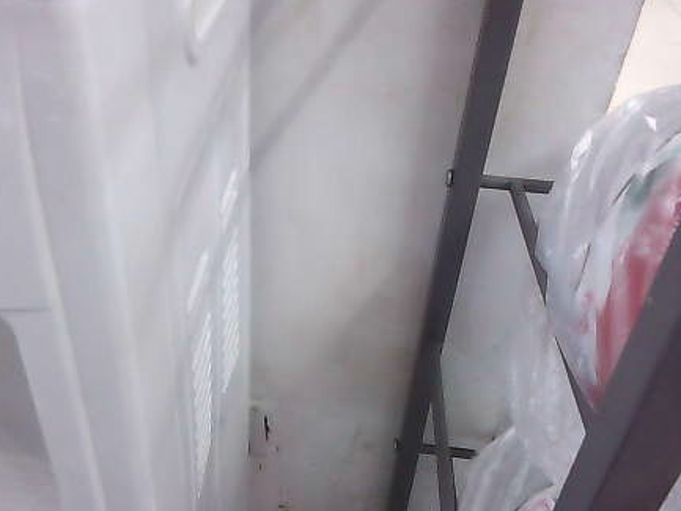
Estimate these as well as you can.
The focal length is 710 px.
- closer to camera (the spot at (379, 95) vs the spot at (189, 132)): the spot at (189, 132)
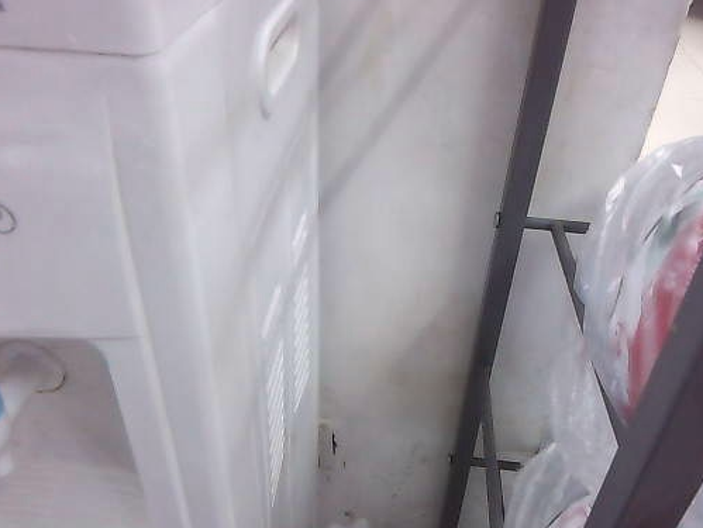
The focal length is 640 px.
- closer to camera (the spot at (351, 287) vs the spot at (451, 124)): the spot at (451, 124)
